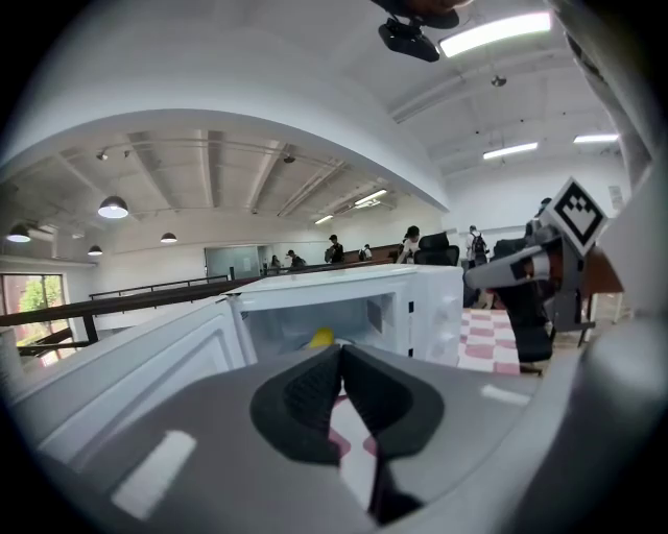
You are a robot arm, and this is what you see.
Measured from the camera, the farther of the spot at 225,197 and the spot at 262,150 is the spot at 225,197.
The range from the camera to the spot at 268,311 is 0.44 metres.
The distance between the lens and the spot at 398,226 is 5.06 metres.
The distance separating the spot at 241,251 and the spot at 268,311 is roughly 5.51 metres.
